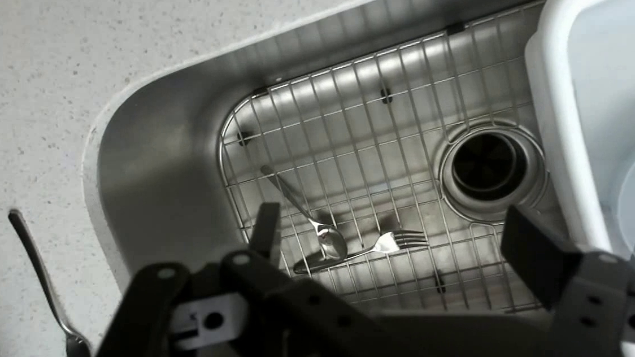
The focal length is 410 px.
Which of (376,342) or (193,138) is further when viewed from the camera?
(193,138)

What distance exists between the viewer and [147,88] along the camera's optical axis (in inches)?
13.04

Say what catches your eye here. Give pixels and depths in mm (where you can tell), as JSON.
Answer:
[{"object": "wire grid", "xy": [346, 109]}, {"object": "table", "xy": [33, 83], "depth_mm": 323}, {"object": "spoon", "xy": [328, 238], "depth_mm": 562}, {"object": "fork", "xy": [384, 243], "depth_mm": 553}, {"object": "sink", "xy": [146, 156], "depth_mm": 415}]

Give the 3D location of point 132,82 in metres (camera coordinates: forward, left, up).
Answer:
(0.311, 0.140, 0.073)

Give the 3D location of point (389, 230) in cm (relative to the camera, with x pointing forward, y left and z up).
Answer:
(55.0, -9.5, -6.9)

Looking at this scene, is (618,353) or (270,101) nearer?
(618,353)

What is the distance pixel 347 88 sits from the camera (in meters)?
0.51

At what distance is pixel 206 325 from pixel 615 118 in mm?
470

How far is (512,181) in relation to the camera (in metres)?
0.52

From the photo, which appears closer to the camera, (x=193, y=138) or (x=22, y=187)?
(x=22, y=187)

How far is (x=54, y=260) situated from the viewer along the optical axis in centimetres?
36.1

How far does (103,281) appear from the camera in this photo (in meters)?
0.36

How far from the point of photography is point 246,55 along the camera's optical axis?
0.34m

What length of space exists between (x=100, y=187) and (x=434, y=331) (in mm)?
337

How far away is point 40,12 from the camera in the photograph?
1.012 feet

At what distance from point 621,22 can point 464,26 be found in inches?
5.70

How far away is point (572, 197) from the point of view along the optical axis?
31.7cm

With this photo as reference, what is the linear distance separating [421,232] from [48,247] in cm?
41.4
